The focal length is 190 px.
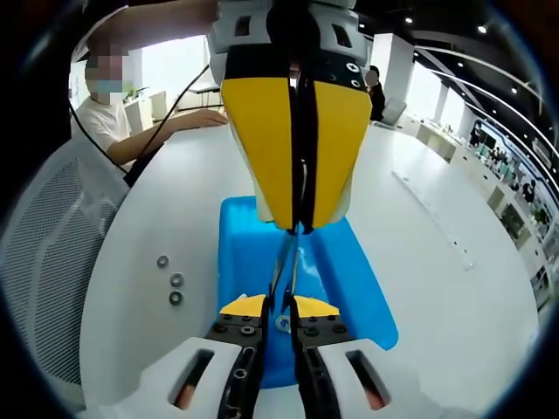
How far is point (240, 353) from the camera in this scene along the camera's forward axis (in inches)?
2.02

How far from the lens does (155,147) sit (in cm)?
45.9

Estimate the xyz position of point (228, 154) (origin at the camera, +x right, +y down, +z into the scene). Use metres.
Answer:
(-0.111, -0.127, 0.365)

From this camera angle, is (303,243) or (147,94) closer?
(303,243)

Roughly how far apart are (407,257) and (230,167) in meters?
0.328

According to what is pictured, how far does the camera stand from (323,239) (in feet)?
0.669

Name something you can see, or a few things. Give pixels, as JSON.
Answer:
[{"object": "tweezers", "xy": [291, 271]}]

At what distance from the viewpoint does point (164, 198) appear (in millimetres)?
250

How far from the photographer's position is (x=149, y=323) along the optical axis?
12.1 centimetres

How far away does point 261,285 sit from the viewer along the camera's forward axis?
0.170 metres

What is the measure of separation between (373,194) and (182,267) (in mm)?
319

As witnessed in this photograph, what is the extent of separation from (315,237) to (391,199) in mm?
198

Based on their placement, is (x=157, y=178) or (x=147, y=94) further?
(x=147, y=94)

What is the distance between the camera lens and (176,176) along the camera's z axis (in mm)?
295

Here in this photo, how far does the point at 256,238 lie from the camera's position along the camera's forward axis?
209 millimetres

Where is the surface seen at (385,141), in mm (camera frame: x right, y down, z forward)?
(394, -273, 582)

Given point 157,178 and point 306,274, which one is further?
point 157,178

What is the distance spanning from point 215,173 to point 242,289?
21.9 centimetres
